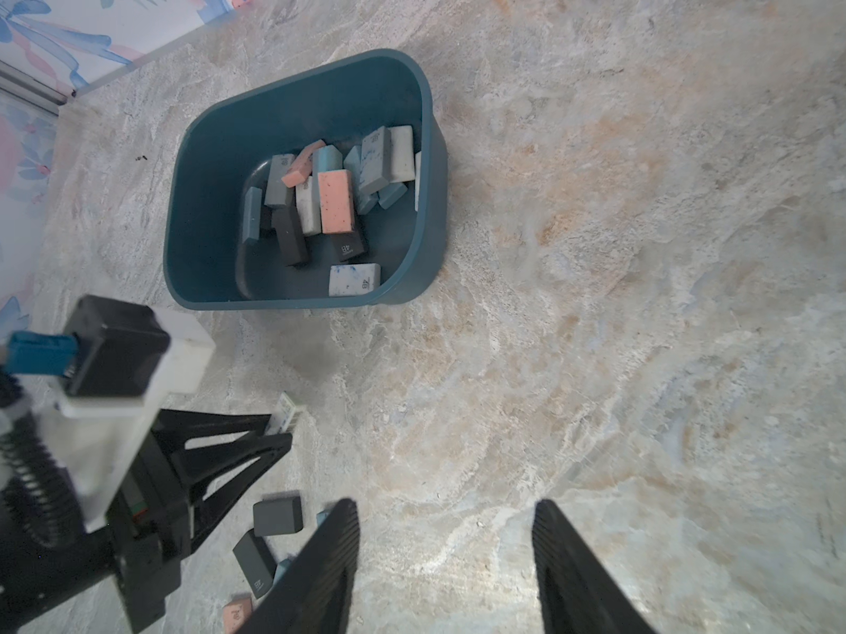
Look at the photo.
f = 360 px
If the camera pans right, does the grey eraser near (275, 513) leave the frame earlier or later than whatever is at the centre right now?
Earlier
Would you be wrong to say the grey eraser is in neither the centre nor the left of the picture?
Yes
